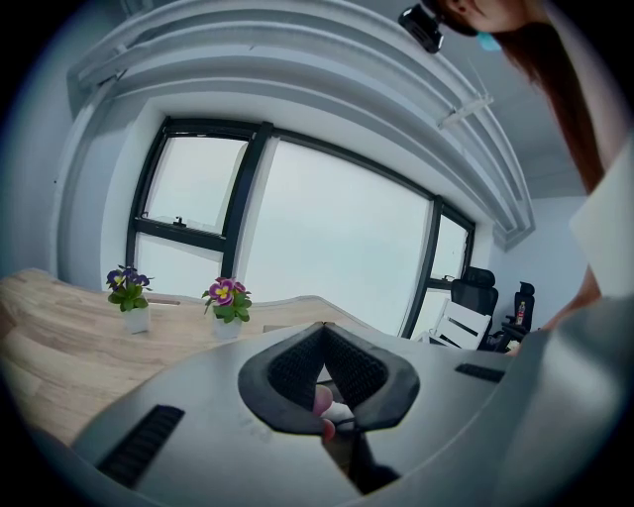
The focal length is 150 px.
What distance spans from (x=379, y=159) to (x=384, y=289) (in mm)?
1082

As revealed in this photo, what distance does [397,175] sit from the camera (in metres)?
1.11

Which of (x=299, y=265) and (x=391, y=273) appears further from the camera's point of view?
(x=391, y=273)

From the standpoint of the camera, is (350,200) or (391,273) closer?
(350,200)

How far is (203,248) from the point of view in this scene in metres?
0.85

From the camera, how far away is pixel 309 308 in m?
0.61

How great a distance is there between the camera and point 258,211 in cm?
95.7

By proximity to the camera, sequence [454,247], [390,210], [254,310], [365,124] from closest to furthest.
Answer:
[254,310]
[365,124]
[390,210]
[454,247]

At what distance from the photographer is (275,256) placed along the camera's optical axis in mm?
1012

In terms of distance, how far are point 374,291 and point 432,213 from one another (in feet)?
3.18

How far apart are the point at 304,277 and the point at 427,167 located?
1234mm

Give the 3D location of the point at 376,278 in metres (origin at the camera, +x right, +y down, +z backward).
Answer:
(0.490, 0.228, -1.207)

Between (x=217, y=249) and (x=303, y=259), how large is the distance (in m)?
0.59

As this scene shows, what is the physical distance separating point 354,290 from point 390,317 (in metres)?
0.53

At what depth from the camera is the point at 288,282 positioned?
104.8 centimetres

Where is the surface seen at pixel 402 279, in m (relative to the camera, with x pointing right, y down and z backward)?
(0.778, 0.260, -1.275)

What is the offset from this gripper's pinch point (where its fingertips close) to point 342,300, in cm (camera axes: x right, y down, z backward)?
(17.8, 33.7, -104.5)

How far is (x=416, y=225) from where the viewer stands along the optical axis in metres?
1.25

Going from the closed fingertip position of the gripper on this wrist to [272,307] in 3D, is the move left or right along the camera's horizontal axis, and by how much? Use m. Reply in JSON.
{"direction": "left", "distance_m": 0.186}

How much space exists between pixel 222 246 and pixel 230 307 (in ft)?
2.44

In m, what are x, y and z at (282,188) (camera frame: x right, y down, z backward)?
(-0.251, -0.441, -0.977)

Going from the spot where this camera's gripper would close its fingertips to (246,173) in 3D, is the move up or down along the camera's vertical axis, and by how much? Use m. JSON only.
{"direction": "up", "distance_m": 0.547}

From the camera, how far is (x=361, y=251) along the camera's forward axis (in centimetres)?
114.6

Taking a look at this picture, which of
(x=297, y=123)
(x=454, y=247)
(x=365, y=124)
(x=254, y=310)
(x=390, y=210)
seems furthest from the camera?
(x=454, y=247)

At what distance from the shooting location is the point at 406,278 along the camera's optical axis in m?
1.29

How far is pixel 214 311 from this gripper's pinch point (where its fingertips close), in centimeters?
29.4

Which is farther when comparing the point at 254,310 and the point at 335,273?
the point at 335,273
